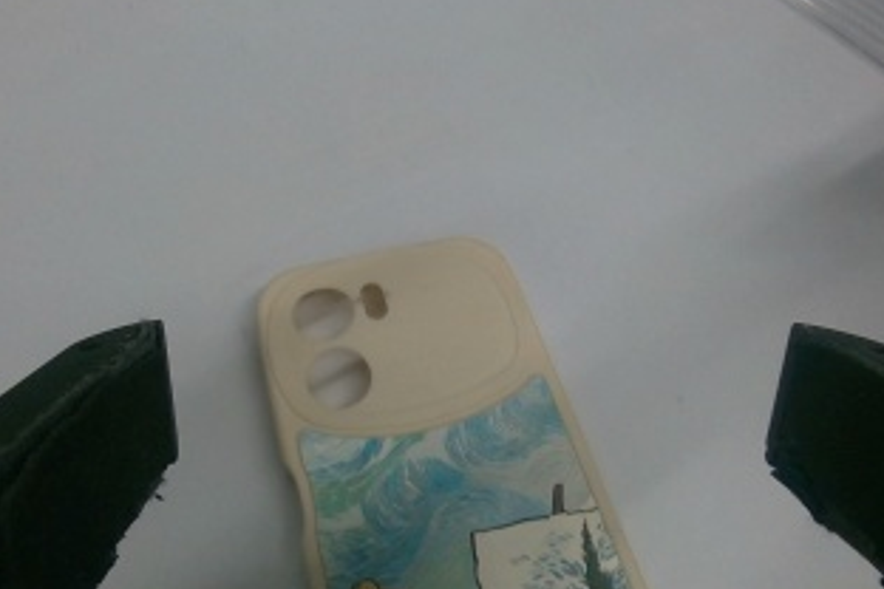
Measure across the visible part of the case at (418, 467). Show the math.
True size ~ 8.0 cm
Endpoints: (298, 493), (578, 434)
Apparent size = sqrt((578 - 298)**2 + (493 - 434)**2) = 286 px
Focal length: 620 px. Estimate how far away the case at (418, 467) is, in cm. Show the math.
Depth = focal length * true size / apparent size = 620 * 8.0 / 286 = 17.3 cm
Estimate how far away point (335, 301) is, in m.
0.191
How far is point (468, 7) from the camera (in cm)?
28.1
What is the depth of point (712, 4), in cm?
30.0
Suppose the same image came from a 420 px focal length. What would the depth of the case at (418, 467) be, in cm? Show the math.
Depth = focal length * true size / apparent size = 420 * 8.0 / 286 = 11.7 cm
